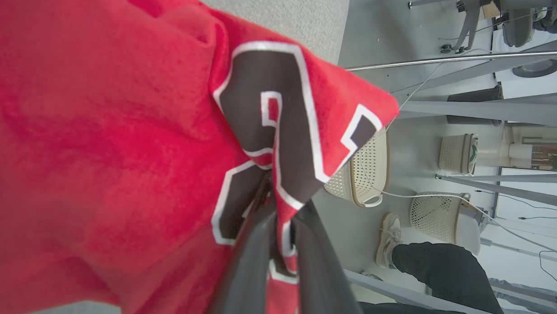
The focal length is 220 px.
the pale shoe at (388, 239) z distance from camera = 51 inches
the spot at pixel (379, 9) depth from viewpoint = 41 inches
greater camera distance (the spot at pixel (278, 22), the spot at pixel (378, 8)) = the spot at pixel (378, 8)
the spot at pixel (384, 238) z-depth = 52 inches
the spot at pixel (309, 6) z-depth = 8 inches
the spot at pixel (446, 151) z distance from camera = 69 inches
